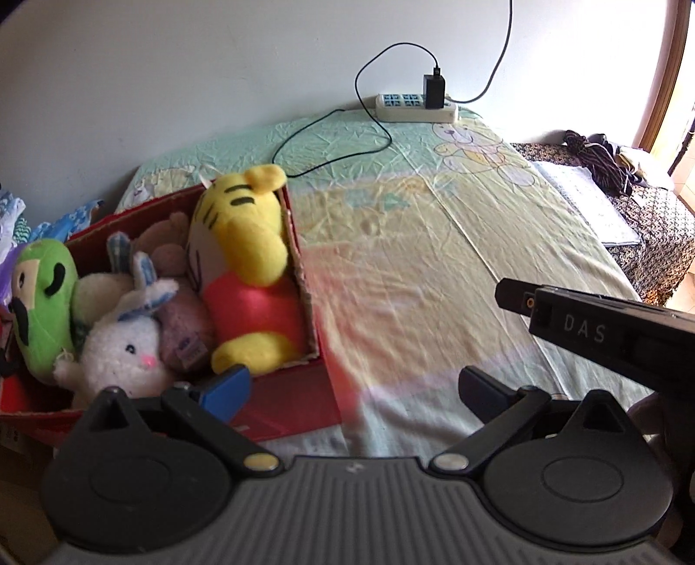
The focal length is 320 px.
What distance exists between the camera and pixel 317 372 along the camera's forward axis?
0.530ft

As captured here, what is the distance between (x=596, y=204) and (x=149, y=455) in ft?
2.810

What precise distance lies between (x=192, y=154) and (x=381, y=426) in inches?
23.79

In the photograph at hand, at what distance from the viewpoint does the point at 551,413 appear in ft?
0.259

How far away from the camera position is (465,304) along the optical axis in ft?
1.060

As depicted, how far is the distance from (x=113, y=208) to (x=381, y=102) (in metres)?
0.679

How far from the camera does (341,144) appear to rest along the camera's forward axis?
529 millimetres

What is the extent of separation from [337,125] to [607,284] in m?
0.539

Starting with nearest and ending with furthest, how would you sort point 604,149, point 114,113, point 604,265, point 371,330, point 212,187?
point 212,187
point 371,330
point 604,265
point 114,113
point 604,149

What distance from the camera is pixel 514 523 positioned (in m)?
0.039

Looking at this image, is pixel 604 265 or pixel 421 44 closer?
pixel 604 265

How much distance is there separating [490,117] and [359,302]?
682mm

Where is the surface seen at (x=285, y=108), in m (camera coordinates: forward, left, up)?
(0.586, 0.151, 0.375)

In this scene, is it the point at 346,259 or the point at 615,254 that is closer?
the point at 346,259

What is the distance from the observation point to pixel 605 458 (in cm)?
4.8

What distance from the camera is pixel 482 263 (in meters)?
0.357

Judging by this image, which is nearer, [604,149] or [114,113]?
[114,113]

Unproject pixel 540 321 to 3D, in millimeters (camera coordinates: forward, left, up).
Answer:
(108, -69, -12)

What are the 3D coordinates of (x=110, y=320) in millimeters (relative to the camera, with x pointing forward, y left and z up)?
(163, 160, -20)

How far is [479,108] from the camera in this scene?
2.220 feet

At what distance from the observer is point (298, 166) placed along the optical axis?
0.491m

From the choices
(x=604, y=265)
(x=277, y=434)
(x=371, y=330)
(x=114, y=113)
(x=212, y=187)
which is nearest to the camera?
(x=212, y=187)

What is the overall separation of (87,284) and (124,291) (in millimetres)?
36
